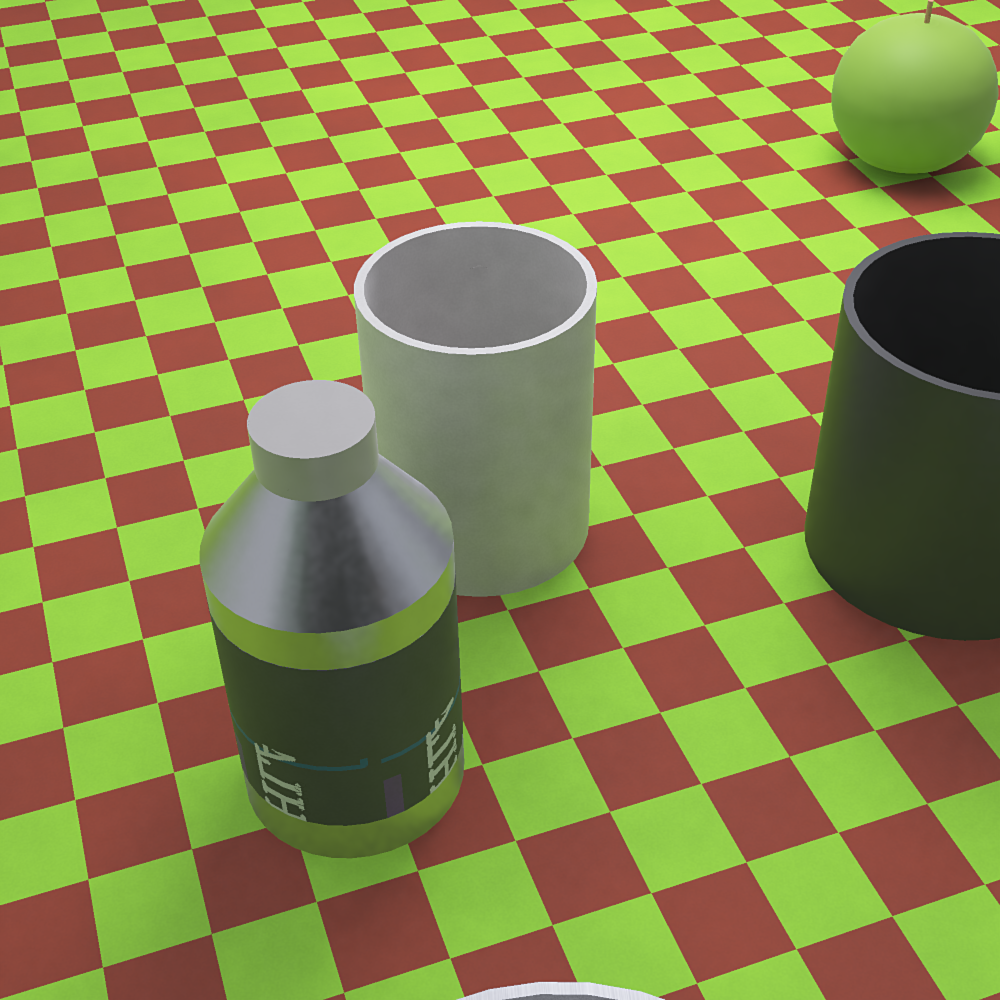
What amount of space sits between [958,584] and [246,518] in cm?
22.4

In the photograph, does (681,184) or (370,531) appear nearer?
(370,531)

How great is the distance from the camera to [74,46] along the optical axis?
2.660 feet

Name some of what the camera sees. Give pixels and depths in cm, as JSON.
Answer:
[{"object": "mug", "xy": [491, 401], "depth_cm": 42.5}]

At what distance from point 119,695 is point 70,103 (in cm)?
42.3

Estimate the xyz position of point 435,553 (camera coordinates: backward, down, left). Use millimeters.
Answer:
(-357, 13, 16)

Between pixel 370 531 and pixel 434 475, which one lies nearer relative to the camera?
pixel 370 531

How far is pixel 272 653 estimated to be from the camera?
13.76 inches

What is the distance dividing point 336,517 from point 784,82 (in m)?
0.514

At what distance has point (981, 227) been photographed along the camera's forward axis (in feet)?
2.131

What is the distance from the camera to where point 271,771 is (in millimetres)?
384

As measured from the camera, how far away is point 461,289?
0.482 m

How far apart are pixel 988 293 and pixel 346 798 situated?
0.870 ft

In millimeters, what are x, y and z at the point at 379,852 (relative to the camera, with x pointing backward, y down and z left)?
(-401, 98, 33)

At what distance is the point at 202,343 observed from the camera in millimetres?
590

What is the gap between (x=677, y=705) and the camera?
441mm

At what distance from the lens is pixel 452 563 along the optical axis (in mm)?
365

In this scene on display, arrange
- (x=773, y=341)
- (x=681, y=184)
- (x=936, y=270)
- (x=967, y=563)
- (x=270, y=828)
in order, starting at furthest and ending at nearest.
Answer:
(x=681, y=184) > (x=773, y=341) > (x=936, y=270) > (x=967, y=563) > (x=270, y=828)
